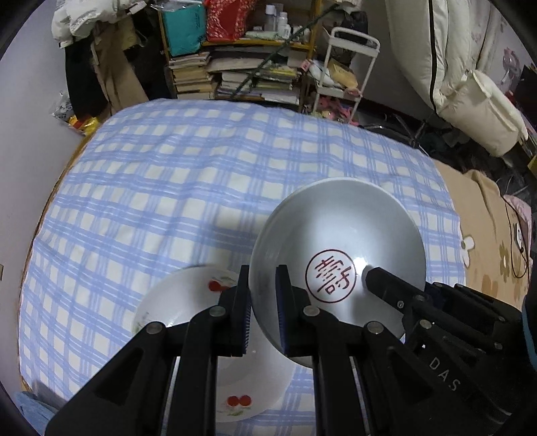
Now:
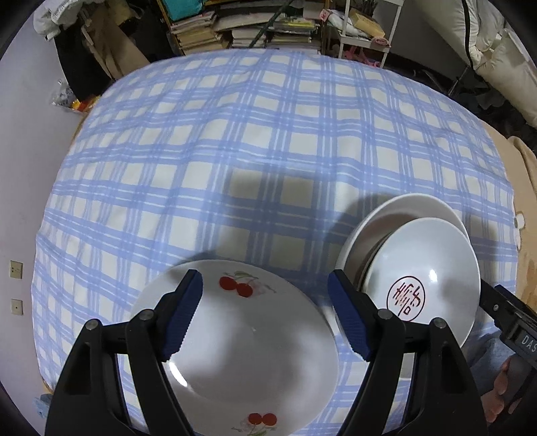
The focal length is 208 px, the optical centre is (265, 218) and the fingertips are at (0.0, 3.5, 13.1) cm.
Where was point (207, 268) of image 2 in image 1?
[200, 274]
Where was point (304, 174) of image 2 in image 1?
[271, 213]
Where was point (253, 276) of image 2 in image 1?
[232, 280]
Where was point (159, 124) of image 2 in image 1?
[162, 163]
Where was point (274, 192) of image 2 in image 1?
[249, 225]
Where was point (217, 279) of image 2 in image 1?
[206, 282]
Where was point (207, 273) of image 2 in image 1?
[199, 278]
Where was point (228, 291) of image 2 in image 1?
[214, 291]
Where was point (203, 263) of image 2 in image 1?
[197, 270]
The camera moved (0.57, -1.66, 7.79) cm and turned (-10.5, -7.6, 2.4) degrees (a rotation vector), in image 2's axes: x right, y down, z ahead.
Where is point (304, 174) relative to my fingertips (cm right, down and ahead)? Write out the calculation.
Match in image 1: (271, 213)
Lens distortion: small
With the camera's turn undone = (271, 213) rotated by (10.5, 7.6, -2.4) degrees = (298, 173)
Shift in x = 298 − 304 = -6 px, too small to triangulate
Depth ≈ 19.7 cm
Right of the camera ≈ 3.8 cm
Down from the camera ≈ -4.3 cm
Offset = (right, down, depth) − fingertips = (3.8, -4.3, 19.7) − (0.0, 3.5, 13.1) = (3.8, -7.8, 6.6) cm
Between the fingers? no
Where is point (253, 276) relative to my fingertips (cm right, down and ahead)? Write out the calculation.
Match in image 1: (232, 280)
Lens distortion: small
With the camera's turn undone = (232, 280) rotated by (10.5, 7.6, -2.4) degrees = (262, 240)
Shift in y = 240 − 276 = -36 px
Pixels from centre = 240 − 218 = 22 px
Depth = (focal length × move down − pixels from centre × move ahead) ÷ shift = (208 × (-1.66) − 22 × 7.79) ÷ (-36) = (-345.28 − 171.38) ÷ (-36) = -516.66 ÷ (-36) = 14.4 cm
Right of the camera = (x − centre x) × depth ÷ focal length = (253 − 265) × 14.4 ÷ 208 = -0.8 cm
Down from the camera = (y − centre y) × depth ÷ focal length = (276 − 218) × 14.4 ÷ 208 = 4.0 cm
Offset = (right, down, depth) − fingertips = (-0.8, 4.0, 14.4) − (0.0, 3.5, 13.1) = (-0.8, 0.5, 1.3) cm
Between the fingers? maybe
